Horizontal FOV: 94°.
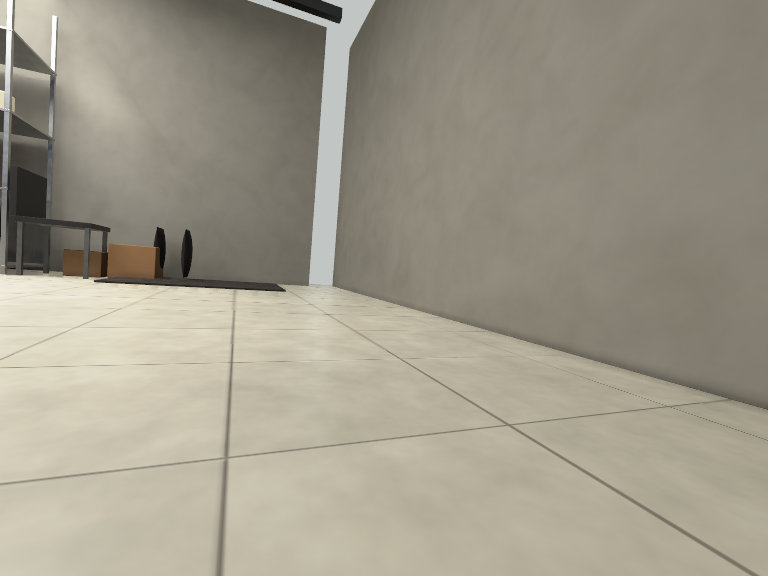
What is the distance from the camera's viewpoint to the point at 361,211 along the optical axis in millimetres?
3680

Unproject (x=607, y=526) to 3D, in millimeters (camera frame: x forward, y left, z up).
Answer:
(376, -236, -252)

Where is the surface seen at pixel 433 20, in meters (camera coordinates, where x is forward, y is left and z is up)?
(2.453, -0.340, 1.840)

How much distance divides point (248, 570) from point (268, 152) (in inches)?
167.28

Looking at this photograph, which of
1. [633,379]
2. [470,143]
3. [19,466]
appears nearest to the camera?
[19,466]

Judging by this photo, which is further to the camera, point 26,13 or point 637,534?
point 26,13

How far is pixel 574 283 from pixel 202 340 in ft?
4.205

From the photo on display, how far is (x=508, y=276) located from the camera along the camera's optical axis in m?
1.638

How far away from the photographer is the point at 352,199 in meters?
4.001

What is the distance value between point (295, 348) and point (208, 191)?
11.096 ft

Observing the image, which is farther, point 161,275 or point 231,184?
point 231,184

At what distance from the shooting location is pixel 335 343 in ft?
3.845

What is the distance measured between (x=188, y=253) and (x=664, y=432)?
356.7 centimetres

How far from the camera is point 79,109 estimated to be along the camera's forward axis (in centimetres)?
333.1

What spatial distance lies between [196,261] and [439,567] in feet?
13.357

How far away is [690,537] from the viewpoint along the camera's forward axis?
1.213 feet

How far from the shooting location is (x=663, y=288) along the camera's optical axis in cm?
104.1

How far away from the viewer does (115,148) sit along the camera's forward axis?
136.04 inches

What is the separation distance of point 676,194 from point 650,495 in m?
0.936

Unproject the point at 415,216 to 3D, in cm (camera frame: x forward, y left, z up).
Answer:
(254.0, -22.4, 50.9)

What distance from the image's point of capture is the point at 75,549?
295mm

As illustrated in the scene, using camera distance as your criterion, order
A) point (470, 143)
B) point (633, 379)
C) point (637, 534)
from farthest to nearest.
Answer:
1. point (470, 143)
2. point (633, 379)
3. point (637, 534)

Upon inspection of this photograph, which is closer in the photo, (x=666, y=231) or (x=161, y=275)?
(x=666, y=231)
